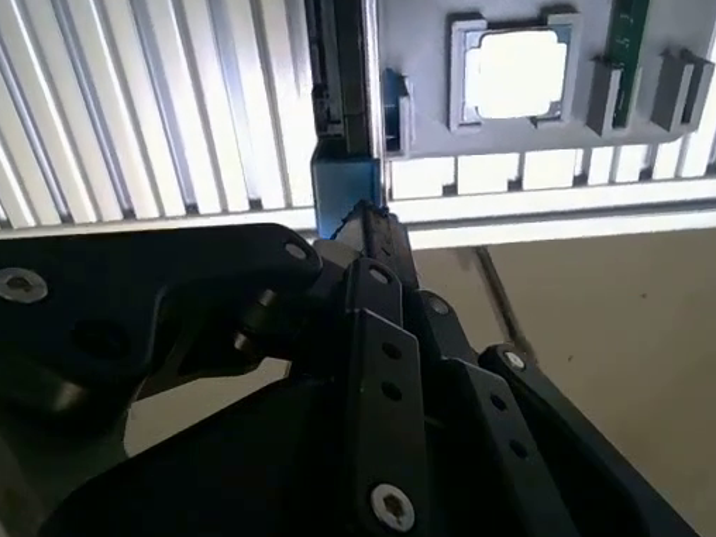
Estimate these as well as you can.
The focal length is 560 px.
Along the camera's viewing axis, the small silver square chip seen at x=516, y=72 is 28 cm out.
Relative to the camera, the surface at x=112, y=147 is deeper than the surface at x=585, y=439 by 23 cm.
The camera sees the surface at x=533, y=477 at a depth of 8 cm.
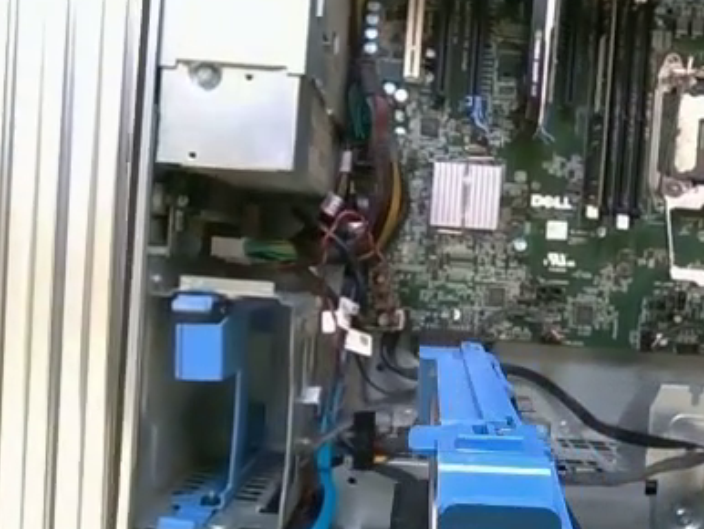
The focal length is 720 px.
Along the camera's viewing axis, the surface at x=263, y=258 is 41 cm out.
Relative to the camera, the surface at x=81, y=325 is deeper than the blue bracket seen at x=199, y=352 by 17 cm.
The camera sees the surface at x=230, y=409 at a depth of 44 cm.
